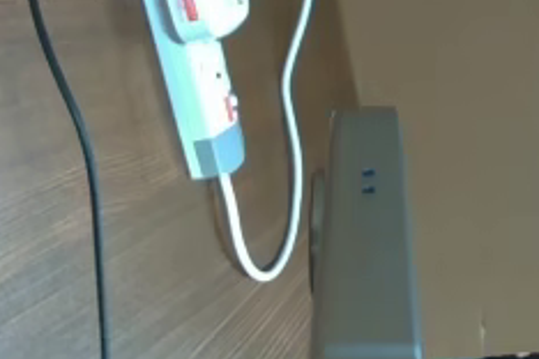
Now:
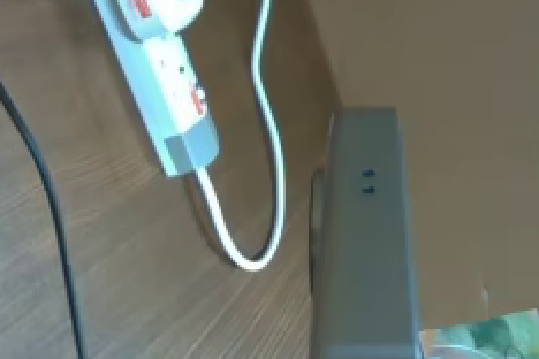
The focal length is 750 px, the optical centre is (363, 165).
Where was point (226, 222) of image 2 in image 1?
[243, 230]
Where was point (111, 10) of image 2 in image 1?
[159, 10]
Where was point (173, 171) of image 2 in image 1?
[198, 174]
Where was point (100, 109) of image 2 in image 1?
[136, 104]
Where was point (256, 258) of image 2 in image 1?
[266, 269]
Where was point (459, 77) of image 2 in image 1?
[482, 113]
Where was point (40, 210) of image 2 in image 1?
[69, 197]
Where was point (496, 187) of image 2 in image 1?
[506, 226]
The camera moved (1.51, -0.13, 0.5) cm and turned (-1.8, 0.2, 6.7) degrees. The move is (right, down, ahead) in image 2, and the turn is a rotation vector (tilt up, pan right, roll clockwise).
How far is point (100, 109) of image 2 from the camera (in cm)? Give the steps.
Same point in image 1: (136, 104)
Lens distortion: small
Without the rotation = (136, 104) rotated by (1.8, -0.2, -6.7) degrees = (126, 107)
Parallax in x = 126 − 100 = 26 px
Pixels from centre = 126 − 363 = -237 px
Depth = (focal length × move right − pixels from centre × move ahead) ÷ parallax = (750 × 1.51 − (-237) × 0.5) ÷ 26 = (1132.5 − (-118.5)) ÷ 26 = 1251 ÷ 26 = 48.1 cm
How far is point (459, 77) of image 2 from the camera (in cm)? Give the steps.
Same point in image 1: (482, 113)
Lens distortion: small
Without the rotation = (482, 113) rotated by (1.8, -0.2, -6.7) degrees = (471, 76)
Parallax in x = 471 − 459 = 12 px
Pixels from centre = 471 − 363 = 108 px
Depth = (focal length × move right − pixels from centre × move ahead) ÷ parallax = (750 × 1.51 − 108 × 0.5) ÷ 12 = (1132.5 − 54) ÷ 12 = 1078.5 ÷ 12 = 89.9 cm
